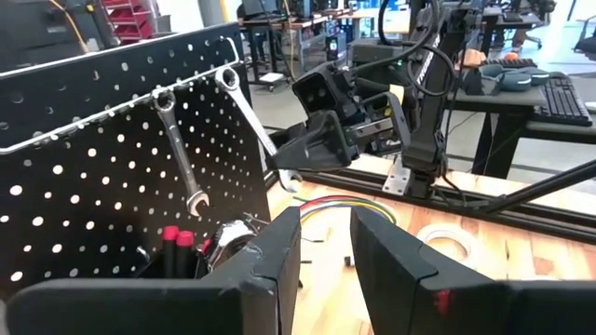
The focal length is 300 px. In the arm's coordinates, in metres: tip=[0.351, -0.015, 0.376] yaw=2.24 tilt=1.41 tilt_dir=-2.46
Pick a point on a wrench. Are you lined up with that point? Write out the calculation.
Wrench: at (162, 94)
Going straight down, the gripper lands: below the picture
Offset right in the picture ≈ -0.120 m
Offset up in the picture ≈ 0.151 m
Picture right, in the arm's axes = (cos(yaw), sin(yaw)) = (cos(2.24), sin(2.24)) = (-0.620, 0.784)
Picture up, in the arm's axes = (-sin(yaw), cos(yaw)) = (-0.784, -0.620)
Move = offset right · picture right + offset up · picture up = -0.120 · (-0.620, 0.784) + 0.151 · (-0.784, -0.620) = (-0.044, -0.188) m
Goal = tip + move = (0.351, -0.015) + (-0.044, -0.188) = (0.307, -0.203) m
Distance to move = √((-0.044)² + (-0.188)²) = 0.193 m
Lined up (within 0.02 m)? 0.193 ≥ 0.02, so no
